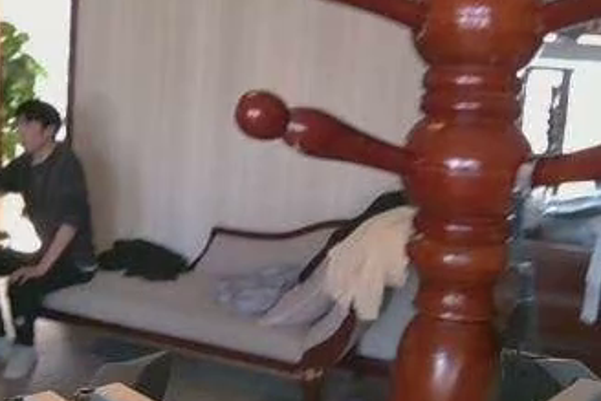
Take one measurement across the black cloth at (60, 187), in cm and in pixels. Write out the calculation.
Actual size ≈ 35.7 cm
Opposite edges: (33, 222), (80, 163)
Size in the image = √((80 − 33)² + (222 − 163)²) = 75 px
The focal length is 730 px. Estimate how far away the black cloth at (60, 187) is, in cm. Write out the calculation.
Depth = focal length × actual size ÷ size in the image = 730 × 35.7 ÷ 75 = 347.5 cm
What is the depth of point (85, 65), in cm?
415.3
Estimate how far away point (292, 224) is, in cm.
382.8
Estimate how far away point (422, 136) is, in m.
0.462
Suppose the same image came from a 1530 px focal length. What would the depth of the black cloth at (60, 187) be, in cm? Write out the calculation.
Depth = focal length × actual size ÷ size in the image = 1530 × 35.7 ÷ 75 = 728.3 cm
